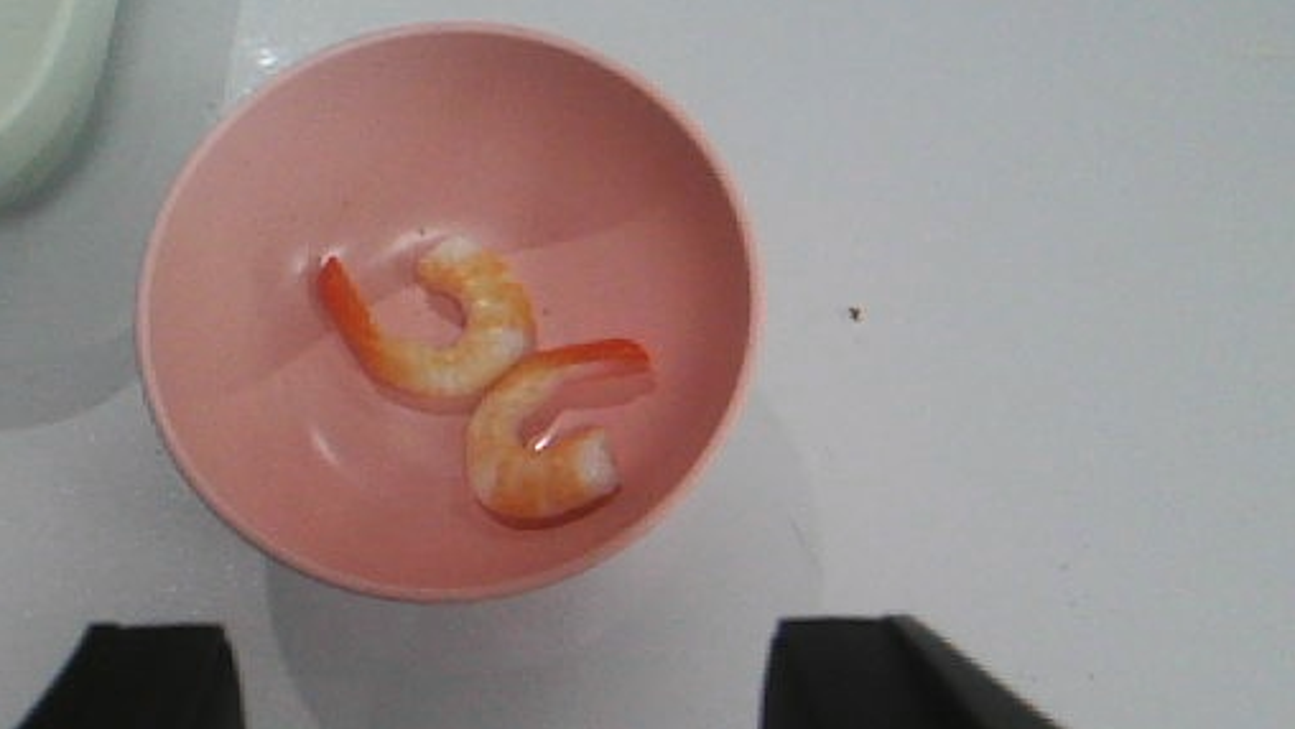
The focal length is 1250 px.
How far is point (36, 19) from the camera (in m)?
0.299
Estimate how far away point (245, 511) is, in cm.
26.3
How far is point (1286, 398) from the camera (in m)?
0.312
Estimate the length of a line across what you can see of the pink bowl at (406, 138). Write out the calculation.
Physical span ≈ 13.3 cm
Opposite edges: (233, 526), (661, 99)
Span in the image = √((661 − 233)² + (526 − 99)²) = 605 px
